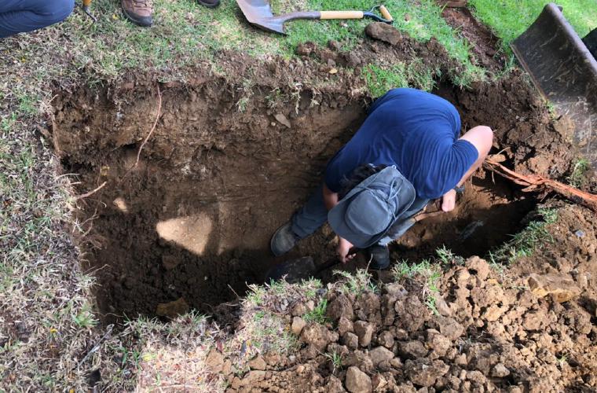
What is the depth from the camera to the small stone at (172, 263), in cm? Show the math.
Edge pixels: (161, 261), (180, 261)
Real span parallel to the image plane ≈ 14.0 cm
Span in the image = 180 - 161 = 19 px
Focal length ≈ 440 px
Distance from the camera = focal length × real span / span in the image = 440 × 14.0 / 19 = 324.2 cm
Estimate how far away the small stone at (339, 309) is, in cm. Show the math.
Edge pixels: (326, 311), (353, 311)
Real span parallel to the image plane ≈ 14.1 cm
Span in the image = 353 - 326 = 27 px
Distance from the camera = focal length × real span / span in the image = 440 × 14.1 / 27 = 229.8 cm
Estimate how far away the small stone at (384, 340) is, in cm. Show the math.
Edge pixels: (386, 330), (386, 348)
Real span parallel to the image plane ≈ 8.8 cm
Span in the image = 348 - 330 = 18 px
Distance from the camera = focal length × real span / span in the image = 440 × 8.8 / 18 = 215.1 cm
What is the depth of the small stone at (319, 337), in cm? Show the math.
Edge pixels: (306, 326), (334, 341)
Real span parallel to the image plane ≈ 16.0 cm
Span in the image = √((334 - 306)² + (341 - 326)²) = 32 px
Distance from the camera = focal length × real span / span in the image = 440 × 16.0 / 32 = 220.0 cm
